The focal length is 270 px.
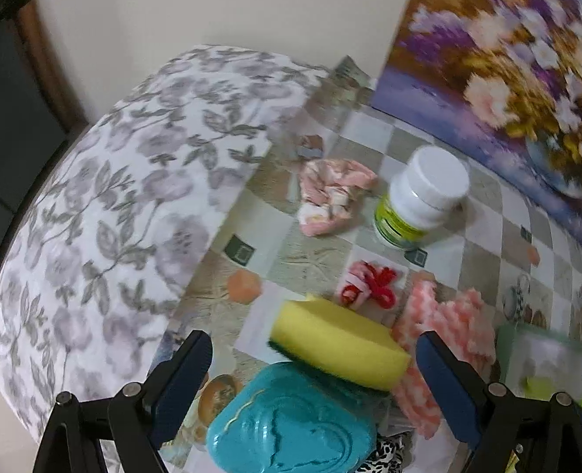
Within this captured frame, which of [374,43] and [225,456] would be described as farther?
[374,43]

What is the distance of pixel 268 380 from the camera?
4.95 inches

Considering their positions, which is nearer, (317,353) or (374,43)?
(317,353)

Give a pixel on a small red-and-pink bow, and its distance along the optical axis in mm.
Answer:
(370, 289), 215 mm

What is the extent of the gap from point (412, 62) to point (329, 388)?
1.197ft

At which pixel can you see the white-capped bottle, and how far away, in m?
(423, 195), 0.175 m

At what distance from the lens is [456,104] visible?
0.916ft

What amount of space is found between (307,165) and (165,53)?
55.0 cm

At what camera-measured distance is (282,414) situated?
115mm

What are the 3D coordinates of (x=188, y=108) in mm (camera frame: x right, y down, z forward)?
(-146, -181, 330)

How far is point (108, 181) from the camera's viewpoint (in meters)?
0.276

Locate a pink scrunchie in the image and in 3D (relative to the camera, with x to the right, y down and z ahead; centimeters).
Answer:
(333, 202), at (3.8, -3.1, 24.1)

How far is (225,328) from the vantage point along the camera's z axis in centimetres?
21.0

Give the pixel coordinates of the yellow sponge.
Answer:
(340, 349)

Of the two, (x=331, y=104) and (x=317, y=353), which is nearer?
(x=317, y=353)

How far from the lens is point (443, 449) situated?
0.543ft

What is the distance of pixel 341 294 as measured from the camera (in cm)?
22.7

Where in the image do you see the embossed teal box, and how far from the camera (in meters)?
(292,436), 0.109 meters

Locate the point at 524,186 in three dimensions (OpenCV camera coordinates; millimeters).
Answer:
(357, -89, 294)

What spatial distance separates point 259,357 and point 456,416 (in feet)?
0.556

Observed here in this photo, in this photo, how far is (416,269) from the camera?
0.244 metres

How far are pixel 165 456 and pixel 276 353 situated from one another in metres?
0.147
